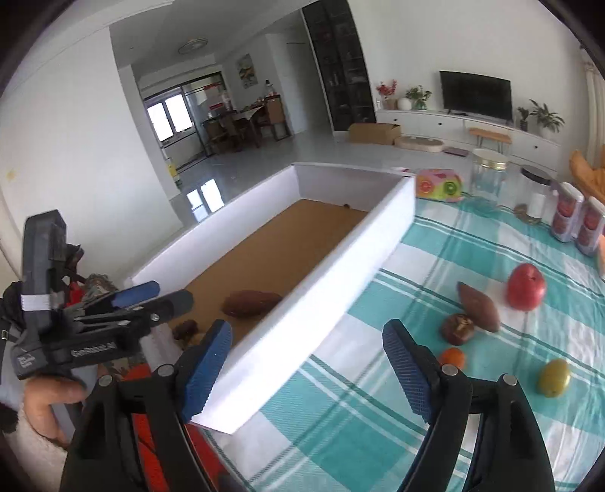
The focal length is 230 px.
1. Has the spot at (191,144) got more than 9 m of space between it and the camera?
nope
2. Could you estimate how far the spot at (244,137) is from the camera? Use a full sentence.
The camera is separated from the spot at (244,137) by 3.97 m.
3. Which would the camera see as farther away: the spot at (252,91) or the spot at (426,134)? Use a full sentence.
Seen from the camera, of the spot at (252,91) and the spot at (426,134) the further one is the spot at (252,91).
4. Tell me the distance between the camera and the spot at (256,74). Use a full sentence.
The range from the camera to the spot at (256,74) is 3.44 m.
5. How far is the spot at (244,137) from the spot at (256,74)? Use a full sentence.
A straight line from the spot at (244,137) to the spot at (256,74) would be 1.41 m long.
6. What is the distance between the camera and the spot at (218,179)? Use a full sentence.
The distance between the lens and the spot at (218,179) is 2.87 m.
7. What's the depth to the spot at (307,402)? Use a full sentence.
The spot at (307,402) sits 0.22 m from the camera.
